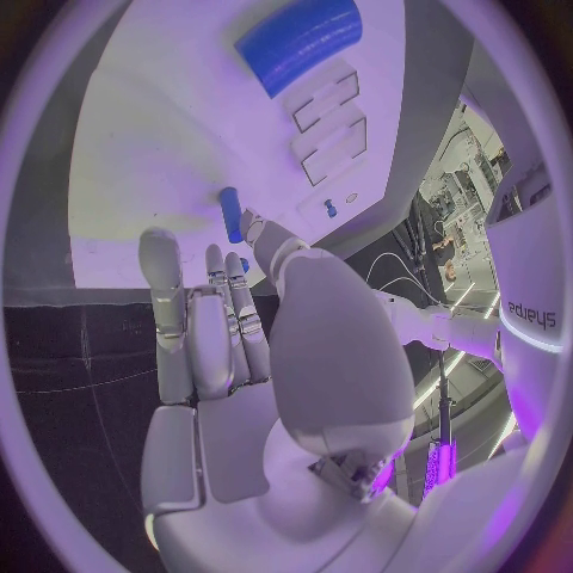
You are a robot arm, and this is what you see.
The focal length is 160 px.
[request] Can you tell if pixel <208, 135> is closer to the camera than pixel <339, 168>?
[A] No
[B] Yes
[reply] [B] Yes
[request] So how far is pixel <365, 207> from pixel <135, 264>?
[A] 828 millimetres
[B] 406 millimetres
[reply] [B] 406 millimetres
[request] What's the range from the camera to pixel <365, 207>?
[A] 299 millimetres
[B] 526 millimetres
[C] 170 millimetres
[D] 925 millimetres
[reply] [A] 299 millimetres
